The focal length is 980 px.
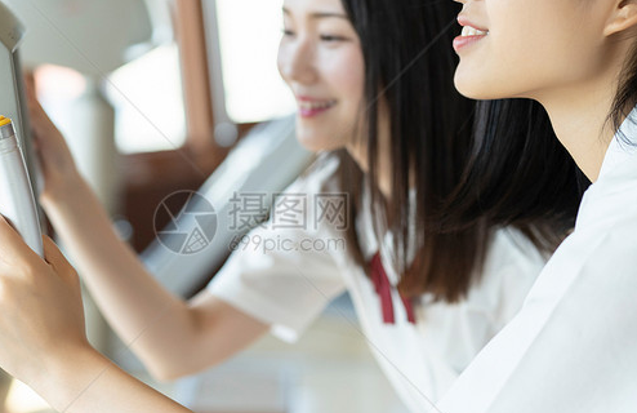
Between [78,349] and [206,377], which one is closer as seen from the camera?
[78,349]

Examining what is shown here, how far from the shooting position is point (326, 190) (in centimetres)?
122

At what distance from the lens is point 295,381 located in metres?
2.41

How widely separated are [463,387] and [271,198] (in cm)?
43

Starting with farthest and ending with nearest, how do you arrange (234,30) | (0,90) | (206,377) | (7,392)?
1. (206,377)
2. (234,30)
3. (7,392)
4. (0,90)

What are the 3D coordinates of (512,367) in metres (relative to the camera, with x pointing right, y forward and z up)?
(0.13, 0.64, -0.10)

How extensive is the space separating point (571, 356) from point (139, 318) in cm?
66

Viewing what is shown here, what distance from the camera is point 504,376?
2.12 feet

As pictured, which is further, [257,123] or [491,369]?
[257,123]

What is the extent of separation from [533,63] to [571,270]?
19 cm

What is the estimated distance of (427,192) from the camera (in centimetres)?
112

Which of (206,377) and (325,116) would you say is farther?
(206,377)

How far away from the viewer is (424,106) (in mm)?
1092

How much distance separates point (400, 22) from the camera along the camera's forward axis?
41.9 inches

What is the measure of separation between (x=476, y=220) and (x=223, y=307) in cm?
42

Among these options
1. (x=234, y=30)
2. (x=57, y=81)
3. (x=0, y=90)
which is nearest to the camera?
(x=0, y=90)

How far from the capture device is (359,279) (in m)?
1.23

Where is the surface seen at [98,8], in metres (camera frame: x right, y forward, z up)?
(-0.38, 1.67, 0.34)

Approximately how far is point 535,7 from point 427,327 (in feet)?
1.67

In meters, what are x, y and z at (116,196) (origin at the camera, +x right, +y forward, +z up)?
(-0.43, 2.09, 0.02)

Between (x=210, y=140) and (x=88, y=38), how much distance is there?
65 cm

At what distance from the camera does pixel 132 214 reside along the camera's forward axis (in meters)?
2.10

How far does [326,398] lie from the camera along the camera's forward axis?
237 centimetres
